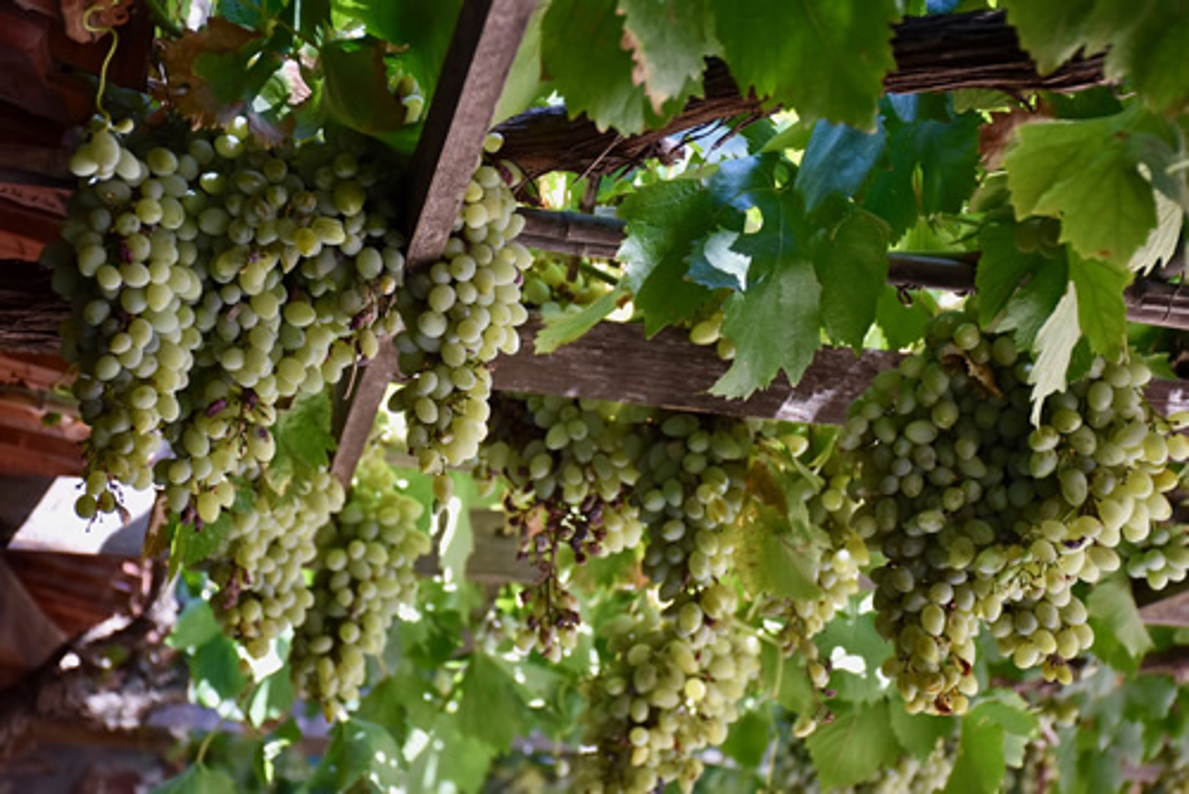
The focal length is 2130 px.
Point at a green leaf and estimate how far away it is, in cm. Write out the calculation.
Pixel: (1085, 184)
Opposite edges: (1021, 127), (1145, 241)
Span in the image = sqrt((1145 - 1021)**2 + (241 - 127)**2) = 168 px
Physical span ~ 11.0 cm
Distance = focal length * physical span / span in the image = 2130 * 11.0 / 168 = 139.5 cm
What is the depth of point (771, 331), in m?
1.74
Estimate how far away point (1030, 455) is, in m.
1.83
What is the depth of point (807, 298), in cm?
174.1
